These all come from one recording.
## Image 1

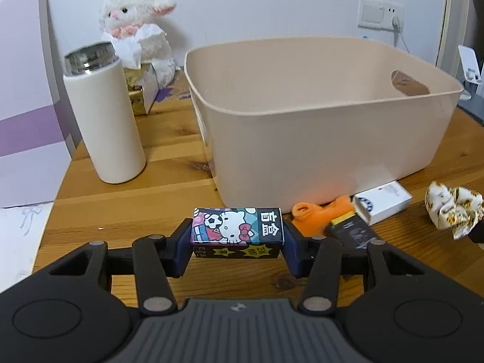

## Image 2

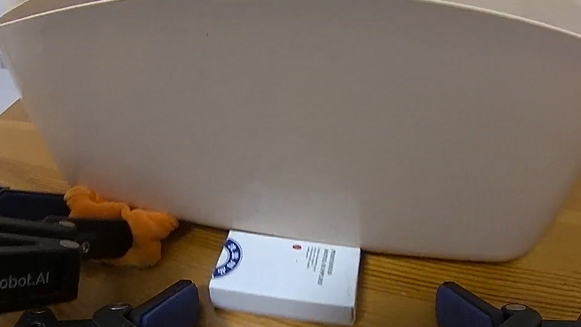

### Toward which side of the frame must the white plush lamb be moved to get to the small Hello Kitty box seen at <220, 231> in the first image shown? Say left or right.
right

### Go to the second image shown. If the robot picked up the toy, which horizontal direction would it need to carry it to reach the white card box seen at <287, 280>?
right

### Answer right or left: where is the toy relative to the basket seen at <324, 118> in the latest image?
left

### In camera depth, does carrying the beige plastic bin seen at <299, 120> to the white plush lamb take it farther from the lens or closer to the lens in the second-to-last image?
farther

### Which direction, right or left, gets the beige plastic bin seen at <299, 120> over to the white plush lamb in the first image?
left

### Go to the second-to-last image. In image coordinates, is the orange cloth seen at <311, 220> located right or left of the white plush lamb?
right

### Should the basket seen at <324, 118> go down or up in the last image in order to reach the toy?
down

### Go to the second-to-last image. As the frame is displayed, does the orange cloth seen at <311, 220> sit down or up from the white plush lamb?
down

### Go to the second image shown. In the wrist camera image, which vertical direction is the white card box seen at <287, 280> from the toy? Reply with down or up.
down

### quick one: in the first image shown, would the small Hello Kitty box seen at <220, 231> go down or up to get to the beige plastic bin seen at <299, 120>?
up

